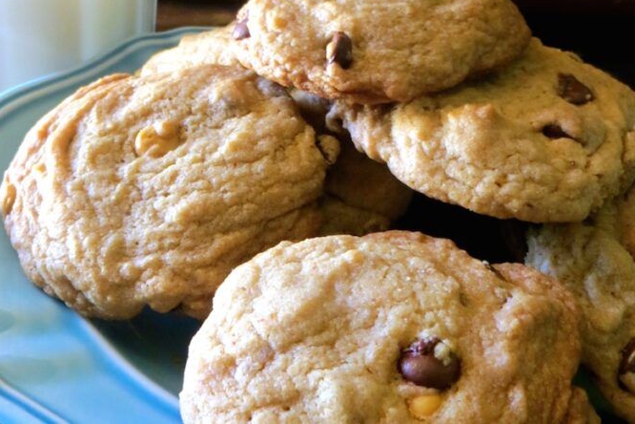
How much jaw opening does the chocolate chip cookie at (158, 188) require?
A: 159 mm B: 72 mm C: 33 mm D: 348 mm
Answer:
B
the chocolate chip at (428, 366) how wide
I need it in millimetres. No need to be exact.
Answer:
11 mm
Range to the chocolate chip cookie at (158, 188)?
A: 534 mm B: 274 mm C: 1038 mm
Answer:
B
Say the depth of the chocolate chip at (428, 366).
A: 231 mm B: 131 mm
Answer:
A
